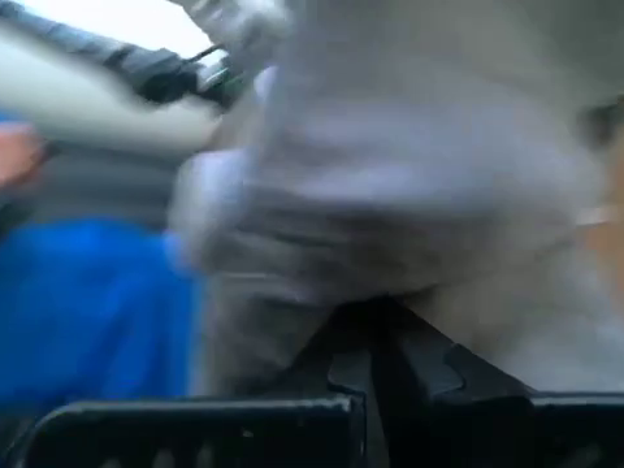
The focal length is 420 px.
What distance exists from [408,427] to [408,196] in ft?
0.137

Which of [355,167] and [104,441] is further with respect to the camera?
[355,167]

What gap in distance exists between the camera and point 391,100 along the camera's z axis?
8.6 centimetres

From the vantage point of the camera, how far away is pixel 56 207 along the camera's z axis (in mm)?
1926

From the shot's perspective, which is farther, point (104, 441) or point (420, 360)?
point (420, 360)

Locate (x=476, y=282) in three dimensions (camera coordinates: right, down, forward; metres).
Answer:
(0.039, 0.011, 0.097)

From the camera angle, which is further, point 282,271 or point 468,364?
point 282,271

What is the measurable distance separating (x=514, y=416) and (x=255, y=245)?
0.064 meters

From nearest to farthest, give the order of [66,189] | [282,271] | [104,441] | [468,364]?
[104,441] < [468,364] < [282,271] < [66,189]

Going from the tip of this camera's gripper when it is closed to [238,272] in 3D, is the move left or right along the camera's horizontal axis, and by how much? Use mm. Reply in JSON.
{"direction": "left", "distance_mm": 32}

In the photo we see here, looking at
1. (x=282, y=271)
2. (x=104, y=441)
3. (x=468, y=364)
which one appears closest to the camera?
(x=104, y=441)

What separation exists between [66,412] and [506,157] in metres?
0.086

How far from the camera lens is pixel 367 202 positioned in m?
0.082

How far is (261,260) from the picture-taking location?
9.4 cm

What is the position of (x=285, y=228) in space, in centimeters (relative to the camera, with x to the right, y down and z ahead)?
(-0.5, -0.1, 8.8)

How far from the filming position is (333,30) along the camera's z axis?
0.084 meters

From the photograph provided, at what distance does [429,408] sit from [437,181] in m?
0.044

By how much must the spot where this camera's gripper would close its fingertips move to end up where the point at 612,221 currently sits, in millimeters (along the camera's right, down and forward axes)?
(129, -25, 86)

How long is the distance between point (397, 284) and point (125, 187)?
7.357ft

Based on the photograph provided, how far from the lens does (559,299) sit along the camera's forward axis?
10.1 centimetres

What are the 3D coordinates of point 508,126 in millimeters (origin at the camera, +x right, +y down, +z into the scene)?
(43, -23, 90)

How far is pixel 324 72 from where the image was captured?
0.085 meters

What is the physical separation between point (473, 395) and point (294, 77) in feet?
0.218

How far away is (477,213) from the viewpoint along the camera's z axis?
0.086 metres

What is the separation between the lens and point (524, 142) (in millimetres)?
90

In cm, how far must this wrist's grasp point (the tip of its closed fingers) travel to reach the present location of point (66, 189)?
217.9

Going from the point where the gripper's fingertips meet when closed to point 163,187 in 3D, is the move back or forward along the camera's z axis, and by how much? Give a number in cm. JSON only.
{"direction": "forward", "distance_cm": 211.9}
